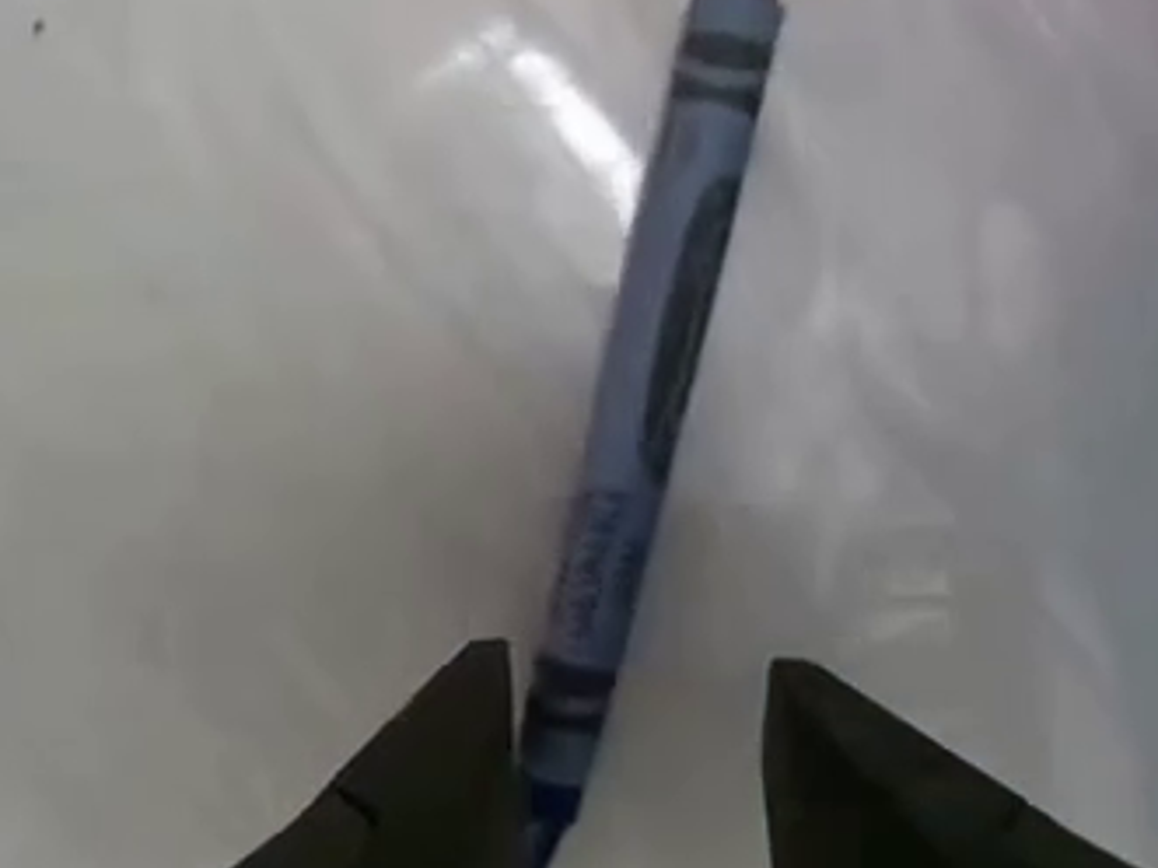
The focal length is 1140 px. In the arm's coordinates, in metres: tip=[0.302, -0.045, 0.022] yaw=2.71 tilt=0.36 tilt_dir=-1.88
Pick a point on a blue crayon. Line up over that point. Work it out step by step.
Blue crayon: at (638, 407)
Where the gripper would land: (645, 707)
Error right in the image ≈ -0.001 m
Error up in the image ≈ 0.028 m
Image right, in the arm's axes = (cos(yaw), sin(yaw)) = (cos(2.71), sin(2.71)) = (-0.908, 0.418)
Image up, in the arm's axes = (-sin(yaw), cos(yaw)) = (-0.418, -0.908)
Move = error right × image right + error up × image up = -0.001 × (-0.908, 0.418) + 0.028 × (-0.418, -0.908) = (-0.011, -0.026) m
New position = tip + move = (0.302, -0.045) + (-0.011, -0.026) = (0.291, -0.071) m
Distance to move = √((-0.011)² + (-0.026)²) = 0.028 m
Already lined up (within 0.02 m)? 0.028 ≥ 0.02, so no
